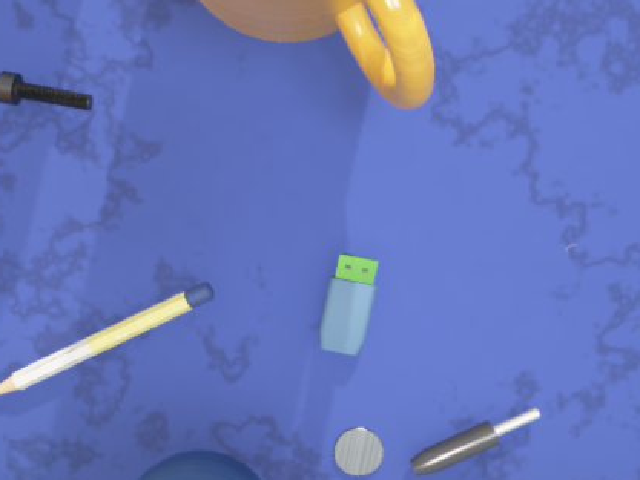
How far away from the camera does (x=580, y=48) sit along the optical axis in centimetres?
26.6

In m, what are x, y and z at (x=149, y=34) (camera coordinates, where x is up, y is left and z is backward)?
(0.073, 0.061, -0.261)

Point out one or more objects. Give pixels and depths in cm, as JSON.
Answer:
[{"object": "plug", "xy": [467, 443], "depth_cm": 27.0}, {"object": "bolt", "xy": [20, 91], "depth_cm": 25.4}, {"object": "pencil", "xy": [105, 339], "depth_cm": 26.6}, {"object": "coin", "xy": [358, 451], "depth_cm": 27.7}]

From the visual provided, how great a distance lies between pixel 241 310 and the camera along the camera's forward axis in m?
0.272

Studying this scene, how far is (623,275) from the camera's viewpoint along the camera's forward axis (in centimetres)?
27.5

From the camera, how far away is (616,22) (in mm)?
265

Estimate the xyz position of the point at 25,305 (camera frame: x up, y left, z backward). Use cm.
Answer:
(-2.5, 11.1, -27.0)

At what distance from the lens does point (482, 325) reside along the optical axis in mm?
275

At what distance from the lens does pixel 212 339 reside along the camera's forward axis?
0.273 m

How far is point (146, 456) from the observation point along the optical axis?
0.277 metres

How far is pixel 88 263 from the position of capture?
269 mm

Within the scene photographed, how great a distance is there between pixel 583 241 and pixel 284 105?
120mm
